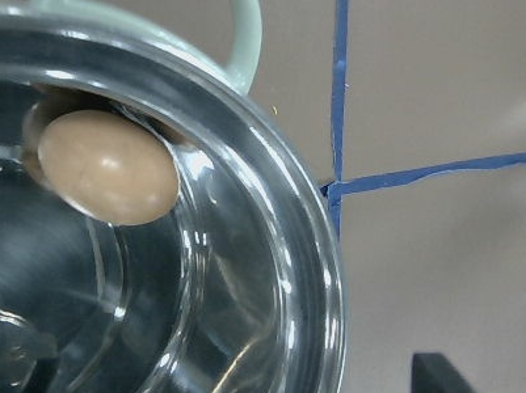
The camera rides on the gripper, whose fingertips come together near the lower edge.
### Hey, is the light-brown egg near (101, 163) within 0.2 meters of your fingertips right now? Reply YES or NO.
YES

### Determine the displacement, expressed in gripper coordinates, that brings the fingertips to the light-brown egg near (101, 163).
0.048 meters to the left, then 0.046 meters up, then 0.093 meters forward

